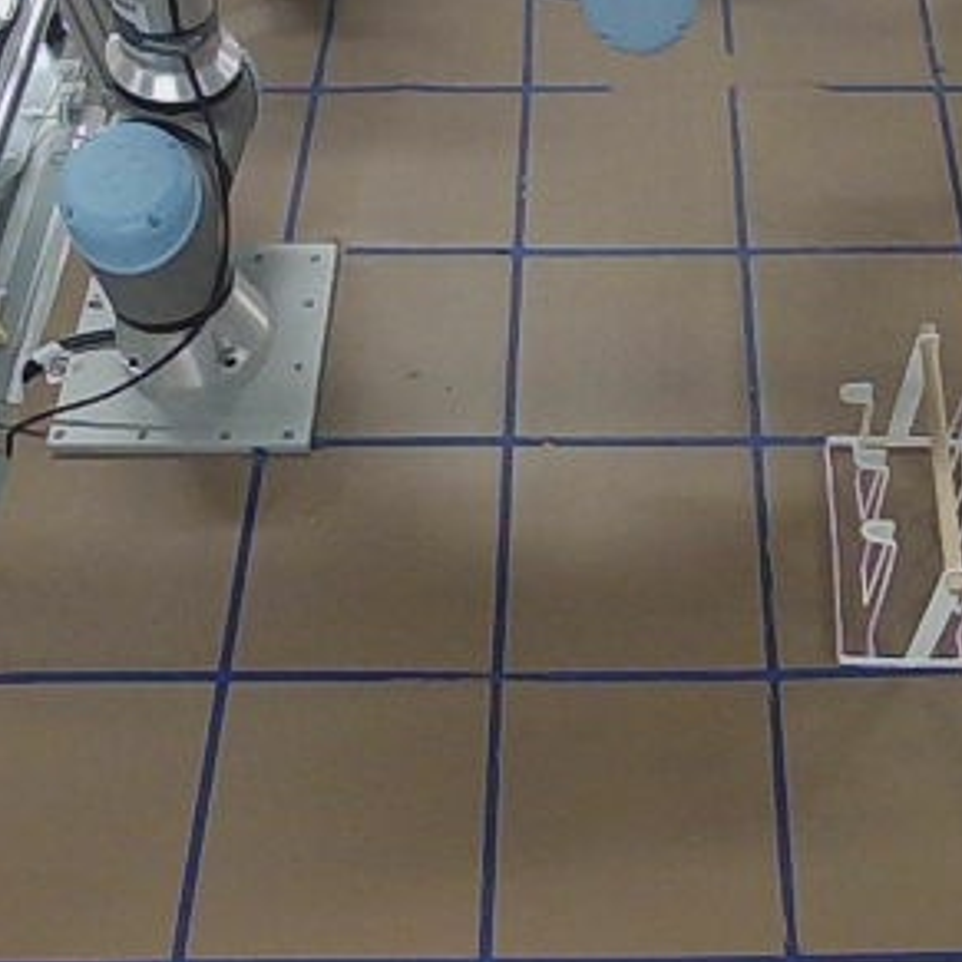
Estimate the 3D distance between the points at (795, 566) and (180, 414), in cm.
60.8
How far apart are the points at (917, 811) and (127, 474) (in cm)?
78.3
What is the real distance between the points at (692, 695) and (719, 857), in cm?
13.9
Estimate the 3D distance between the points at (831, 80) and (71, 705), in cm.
104.6
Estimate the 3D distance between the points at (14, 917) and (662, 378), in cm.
73.3
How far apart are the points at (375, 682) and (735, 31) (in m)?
0.893
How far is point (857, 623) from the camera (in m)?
1.081
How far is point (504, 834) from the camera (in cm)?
99.3
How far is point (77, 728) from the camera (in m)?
1.038
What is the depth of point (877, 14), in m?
1.484
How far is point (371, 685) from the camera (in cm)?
105.8
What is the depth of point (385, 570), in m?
1.114
